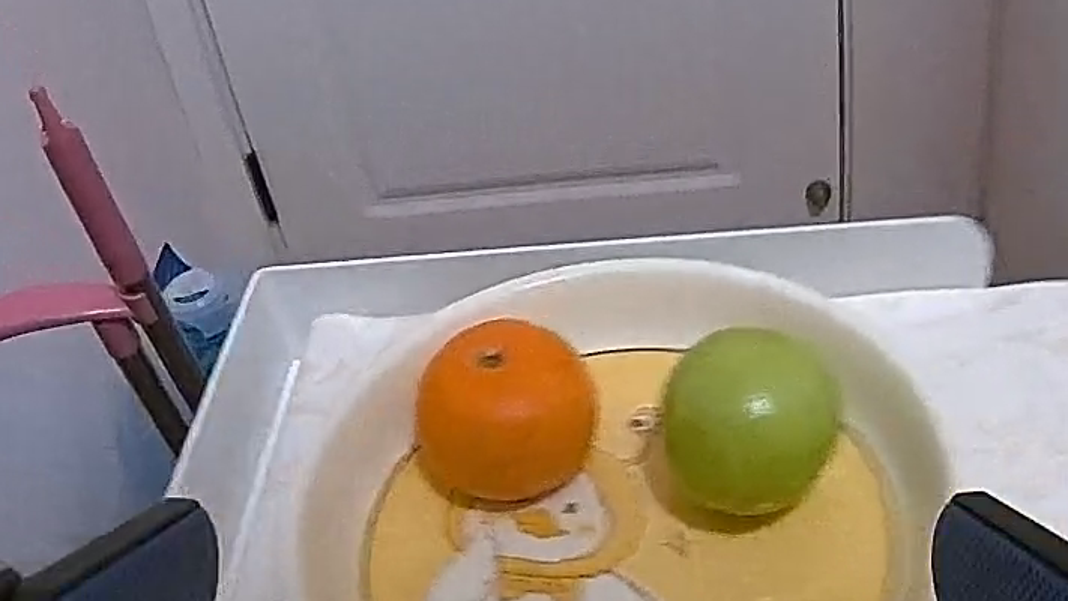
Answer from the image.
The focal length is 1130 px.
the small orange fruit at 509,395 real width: 0.055 m
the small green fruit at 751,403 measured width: 0.051 m
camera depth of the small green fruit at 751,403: 0.312 m
